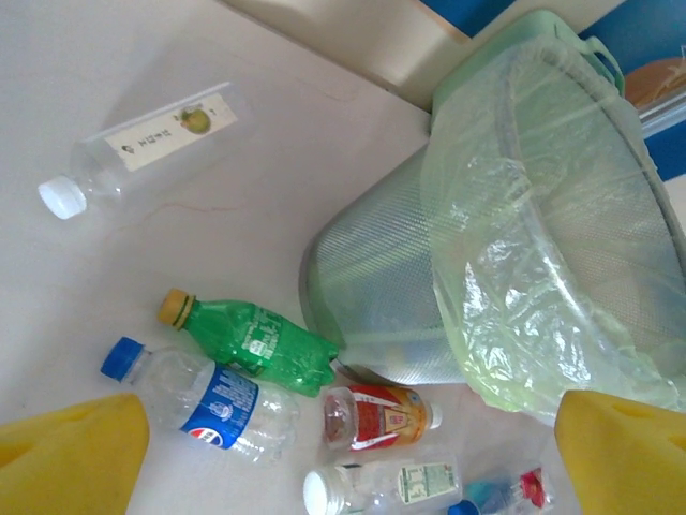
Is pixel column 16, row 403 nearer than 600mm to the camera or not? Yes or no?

Yes

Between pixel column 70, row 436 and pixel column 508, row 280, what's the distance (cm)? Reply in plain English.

The 3D distance between pixel column 70, row 436 and pixel column 508, row 280 comes to 20.9cm.

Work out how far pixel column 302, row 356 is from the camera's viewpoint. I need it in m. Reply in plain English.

The z-distance from the camera to pixel column 302, row 356 is 0.373m.

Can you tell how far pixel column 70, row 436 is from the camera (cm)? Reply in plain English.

Pixel column 70, row 436 sits 7.1cm from the camera.

